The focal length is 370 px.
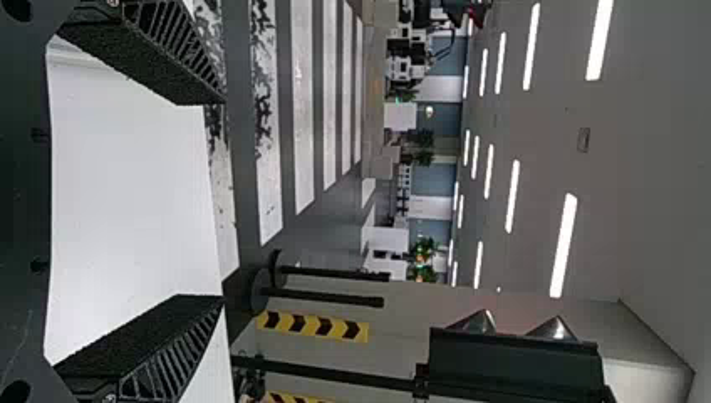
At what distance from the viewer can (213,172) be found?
75.92 inches

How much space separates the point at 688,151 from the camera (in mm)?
2225

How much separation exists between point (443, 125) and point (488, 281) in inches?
255.71

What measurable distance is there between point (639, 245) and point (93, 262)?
3.271 m

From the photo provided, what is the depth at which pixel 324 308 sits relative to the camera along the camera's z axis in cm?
267.0

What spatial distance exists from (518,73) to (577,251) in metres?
3.895

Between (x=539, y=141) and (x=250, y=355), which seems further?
(x=539, y=141)

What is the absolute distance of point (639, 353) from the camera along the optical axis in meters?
2.212

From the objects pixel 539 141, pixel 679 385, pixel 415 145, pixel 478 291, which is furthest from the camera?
pixel 415 145

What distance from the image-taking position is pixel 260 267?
2.589 meters

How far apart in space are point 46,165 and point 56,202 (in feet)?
0.911

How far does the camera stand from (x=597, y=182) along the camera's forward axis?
3.298m

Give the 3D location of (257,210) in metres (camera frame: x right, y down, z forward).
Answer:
(-0.674, 0.075, 2.493)

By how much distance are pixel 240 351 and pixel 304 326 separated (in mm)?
434

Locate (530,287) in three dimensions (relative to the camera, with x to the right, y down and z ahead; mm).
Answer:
(2399, 1210, 4964)

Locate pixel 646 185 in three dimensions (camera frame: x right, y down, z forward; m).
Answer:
(2.105, -0.103, 2.608)

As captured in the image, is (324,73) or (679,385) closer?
(679,385)

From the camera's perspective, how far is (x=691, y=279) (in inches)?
83.89

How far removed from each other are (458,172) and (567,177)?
8603 mm

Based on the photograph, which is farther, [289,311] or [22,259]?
[289,311]

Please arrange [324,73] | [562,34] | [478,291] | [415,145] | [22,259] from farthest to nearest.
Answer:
[415,145] → [562,34] → [324,73] → [478,291] → [22,259]

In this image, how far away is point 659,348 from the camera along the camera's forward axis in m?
2.260

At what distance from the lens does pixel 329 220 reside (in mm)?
4510
